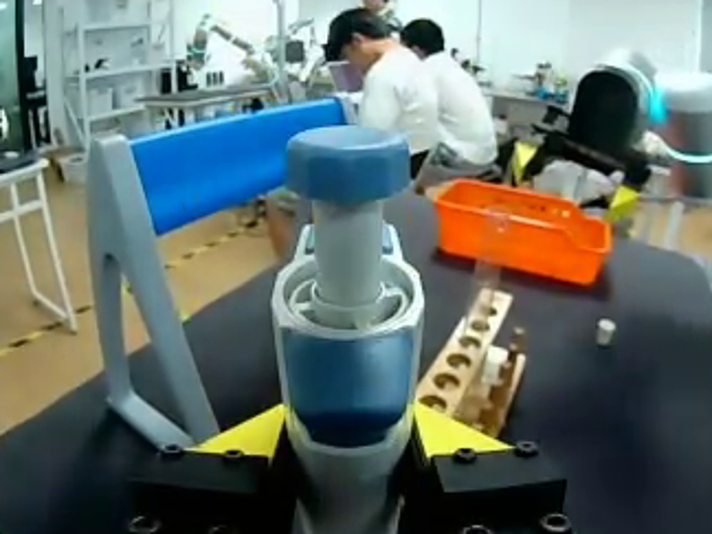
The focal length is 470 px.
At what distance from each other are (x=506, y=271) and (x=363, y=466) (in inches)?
26.20

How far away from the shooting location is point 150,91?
14.951 feet

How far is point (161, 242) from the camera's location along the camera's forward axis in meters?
2.616

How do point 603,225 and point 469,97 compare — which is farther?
point 469,97

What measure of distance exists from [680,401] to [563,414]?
0.157 metres

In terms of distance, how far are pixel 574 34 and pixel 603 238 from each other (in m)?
4.851

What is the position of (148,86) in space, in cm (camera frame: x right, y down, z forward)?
(-228.8, -195.6, 449.7)

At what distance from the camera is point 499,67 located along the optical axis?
4.878 metres

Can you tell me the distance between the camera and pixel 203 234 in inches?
108.86

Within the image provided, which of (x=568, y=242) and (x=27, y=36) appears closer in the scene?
(x=568, y=242)

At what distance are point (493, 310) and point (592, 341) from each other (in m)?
0.191

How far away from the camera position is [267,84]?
9.575 ft

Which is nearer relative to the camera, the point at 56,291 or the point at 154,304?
the point at 154,304

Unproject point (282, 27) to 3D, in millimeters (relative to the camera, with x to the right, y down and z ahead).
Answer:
(-527, -1720, 3019)

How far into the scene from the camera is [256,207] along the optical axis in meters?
3.128

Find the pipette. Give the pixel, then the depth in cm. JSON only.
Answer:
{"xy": [346, 409], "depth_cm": 7.8}

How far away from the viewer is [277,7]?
2952 millimetres

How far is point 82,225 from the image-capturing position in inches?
111.87
